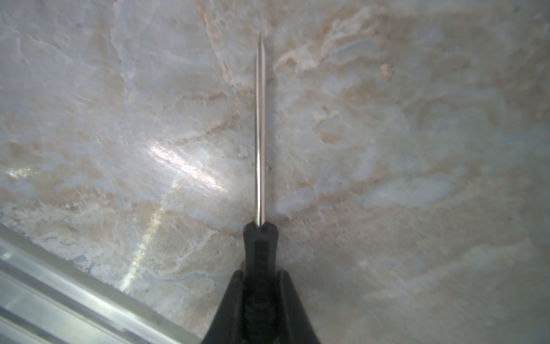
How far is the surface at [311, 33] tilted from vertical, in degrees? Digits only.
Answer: 90
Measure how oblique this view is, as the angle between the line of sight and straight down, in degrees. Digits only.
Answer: 11
